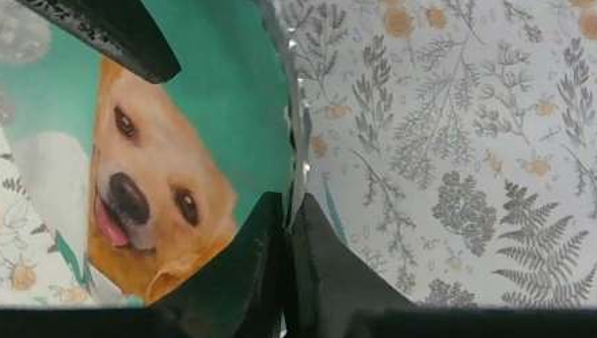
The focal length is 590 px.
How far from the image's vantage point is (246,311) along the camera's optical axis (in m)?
0.077

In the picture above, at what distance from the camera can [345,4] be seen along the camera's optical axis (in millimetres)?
532

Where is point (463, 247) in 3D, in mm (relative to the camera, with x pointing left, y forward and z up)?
(-142, 514, -68)

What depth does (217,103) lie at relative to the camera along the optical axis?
163 mm

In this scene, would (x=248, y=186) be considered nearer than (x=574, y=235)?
Yes

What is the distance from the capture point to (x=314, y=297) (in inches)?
3.32

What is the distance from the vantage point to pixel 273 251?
109 millimetres

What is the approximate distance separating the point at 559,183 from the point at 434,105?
13.7 centimetres

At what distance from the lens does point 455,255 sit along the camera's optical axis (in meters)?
0.512

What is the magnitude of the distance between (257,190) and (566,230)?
453 mm

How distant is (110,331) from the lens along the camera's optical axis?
34 mm

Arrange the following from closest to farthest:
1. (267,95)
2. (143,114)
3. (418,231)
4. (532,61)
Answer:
1. (267,95)
2. (143,114)
3. (418,231)
4. (532,61)

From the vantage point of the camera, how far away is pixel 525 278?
52.0cm

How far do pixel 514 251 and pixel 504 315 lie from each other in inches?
20.62

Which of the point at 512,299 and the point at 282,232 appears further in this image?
the point at 512,299

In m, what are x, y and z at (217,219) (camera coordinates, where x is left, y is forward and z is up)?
(0.027, 0.194, -0.016)

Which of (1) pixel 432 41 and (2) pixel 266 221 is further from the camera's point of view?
(1) pixel 432 41

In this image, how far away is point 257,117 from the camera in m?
0.150

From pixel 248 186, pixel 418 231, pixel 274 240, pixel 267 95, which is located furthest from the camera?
pixel 418 231

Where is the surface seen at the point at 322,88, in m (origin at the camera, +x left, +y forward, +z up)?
(-0.020, 0.515, 0.071)

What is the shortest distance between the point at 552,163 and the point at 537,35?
0.125 metres

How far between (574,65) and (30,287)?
522mm

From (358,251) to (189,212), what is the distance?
1.019ft
